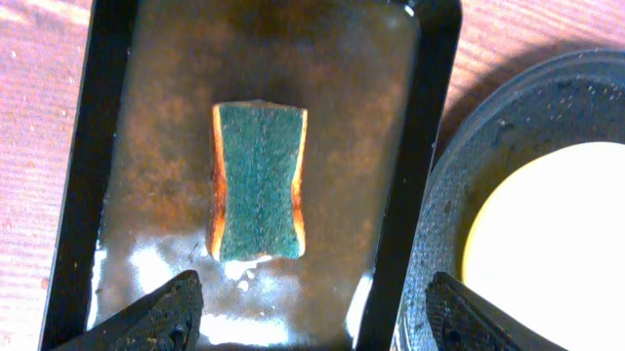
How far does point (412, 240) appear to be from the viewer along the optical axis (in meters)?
0.195

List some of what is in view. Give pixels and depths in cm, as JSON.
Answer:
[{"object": "green sponge", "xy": [260, 182], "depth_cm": 17.3}]

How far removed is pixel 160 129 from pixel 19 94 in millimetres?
73

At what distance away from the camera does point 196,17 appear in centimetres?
18.5

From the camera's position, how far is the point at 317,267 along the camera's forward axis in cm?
21.8

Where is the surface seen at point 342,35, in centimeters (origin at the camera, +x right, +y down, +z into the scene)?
(1.8, -9.2, 20.6)

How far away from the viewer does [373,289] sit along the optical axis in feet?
0.737

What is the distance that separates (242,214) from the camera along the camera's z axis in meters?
0.173

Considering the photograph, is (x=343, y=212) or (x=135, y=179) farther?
(x=343, y=212)

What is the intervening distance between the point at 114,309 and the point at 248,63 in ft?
0.556

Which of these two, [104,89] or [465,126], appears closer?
[104,89]

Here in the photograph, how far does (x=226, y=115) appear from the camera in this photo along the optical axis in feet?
0.546

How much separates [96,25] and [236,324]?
18.5cm

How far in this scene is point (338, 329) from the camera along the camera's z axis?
227mm

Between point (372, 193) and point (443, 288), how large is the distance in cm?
13.8

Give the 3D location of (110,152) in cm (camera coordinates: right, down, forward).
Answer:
(-11.5, -1.3, 17.8)

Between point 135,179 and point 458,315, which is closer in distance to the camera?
point 458,315

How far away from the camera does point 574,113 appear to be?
0.846ft
